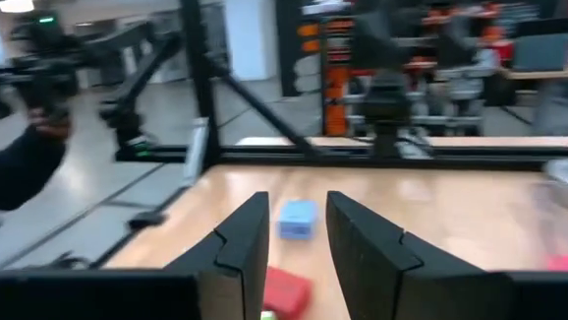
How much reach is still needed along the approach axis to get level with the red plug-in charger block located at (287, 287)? 5.7 in
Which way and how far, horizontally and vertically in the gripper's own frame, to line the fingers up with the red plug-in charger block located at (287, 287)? right 0.4 in / down 7.1 in
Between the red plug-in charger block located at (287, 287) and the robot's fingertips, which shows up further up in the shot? the robot's fingertips
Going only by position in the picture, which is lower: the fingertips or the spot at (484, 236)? the spot at (484, 236)
